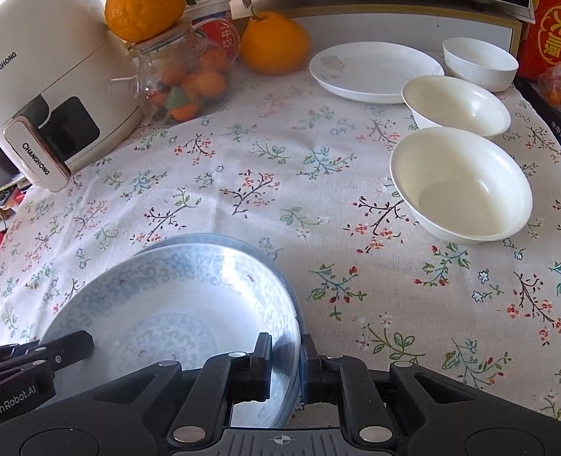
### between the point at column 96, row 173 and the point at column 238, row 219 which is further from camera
My answer is the point at column 96, row 173.

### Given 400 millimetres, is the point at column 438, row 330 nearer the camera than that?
Yes

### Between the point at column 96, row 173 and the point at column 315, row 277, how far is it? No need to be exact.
roughly 327 millimetres

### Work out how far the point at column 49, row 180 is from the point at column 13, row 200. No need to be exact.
~886 millimetres

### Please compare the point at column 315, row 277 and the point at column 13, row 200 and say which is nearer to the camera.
The point at column 315, row 277 is closest.

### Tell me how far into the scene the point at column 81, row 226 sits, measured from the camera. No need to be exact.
Roughly 321 millimetres from the viewpoint.

